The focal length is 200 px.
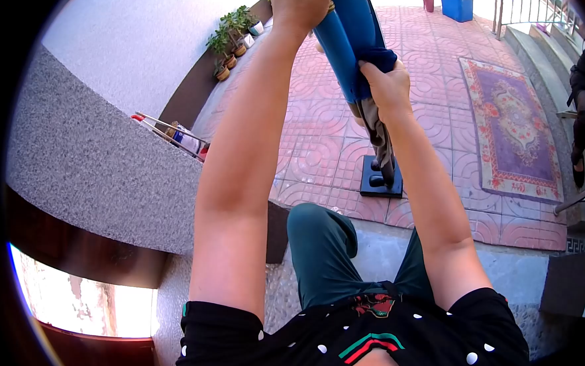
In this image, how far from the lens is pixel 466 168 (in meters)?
0.708

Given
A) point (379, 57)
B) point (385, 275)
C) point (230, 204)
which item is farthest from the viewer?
point (385, 275)

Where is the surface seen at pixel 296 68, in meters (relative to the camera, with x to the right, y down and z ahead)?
(0.008, -0.973, 1.544)

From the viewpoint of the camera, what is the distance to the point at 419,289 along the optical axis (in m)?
0.329

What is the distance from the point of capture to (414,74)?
1020 millimetres

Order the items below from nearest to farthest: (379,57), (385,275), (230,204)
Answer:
(230,204) → (379,57) → (385,275)

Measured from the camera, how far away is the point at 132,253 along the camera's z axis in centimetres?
109.4

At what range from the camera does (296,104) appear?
1.367 m

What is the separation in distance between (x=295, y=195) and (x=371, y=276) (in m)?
0.574

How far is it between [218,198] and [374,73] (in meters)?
0.267

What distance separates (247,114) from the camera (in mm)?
190

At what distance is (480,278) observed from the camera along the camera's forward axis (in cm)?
14.8

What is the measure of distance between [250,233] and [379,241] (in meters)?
0.763

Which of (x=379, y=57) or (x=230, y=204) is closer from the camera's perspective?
(x=230, y=204)

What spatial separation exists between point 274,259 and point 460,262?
3.005 feet

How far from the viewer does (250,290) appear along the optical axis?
174 millimetres

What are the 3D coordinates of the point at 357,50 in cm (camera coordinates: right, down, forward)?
(10.4, -23.0, 28.3)

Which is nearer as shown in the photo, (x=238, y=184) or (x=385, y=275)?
(x=238, y=184)

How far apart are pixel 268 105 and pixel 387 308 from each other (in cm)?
32.0

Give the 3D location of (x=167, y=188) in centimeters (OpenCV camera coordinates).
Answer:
(-32.9, 1.3, 46.3)

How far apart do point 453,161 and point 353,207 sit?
1.835ft

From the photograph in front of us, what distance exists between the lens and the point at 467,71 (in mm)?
821
